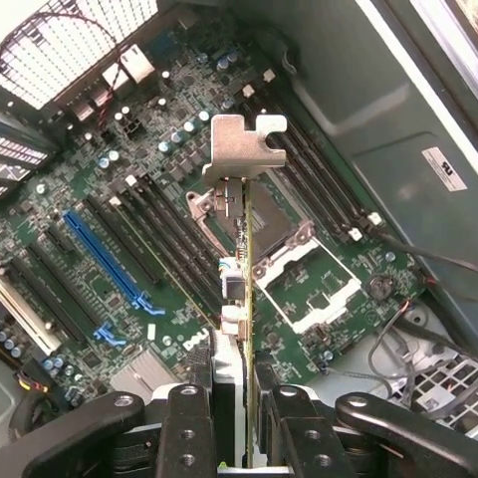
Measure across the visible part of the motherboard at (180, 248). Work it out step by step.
Real size ~ 30.7 cm
Edge pixels: (39, 363), (323, 134)
Size in pixels = sqrt((323 - 39)**2 + (363 - 134)**2) = 365 px
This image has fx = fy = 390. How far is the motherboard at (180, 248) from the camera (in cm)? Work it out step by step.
Depth = focal length * real size / size in pixels = 390 * 30.7 / 365 = 32.8 cm
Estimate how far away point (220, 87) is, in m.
0.319
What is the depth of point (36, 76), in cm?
24.3
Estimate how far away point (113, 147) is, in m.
0.320
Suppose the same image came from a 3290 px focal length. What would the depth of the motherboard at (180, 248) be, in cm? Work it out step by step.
Depth = focal length * real size / size in pixels = 3290 * 30.7 / 365 = 276.7 cm
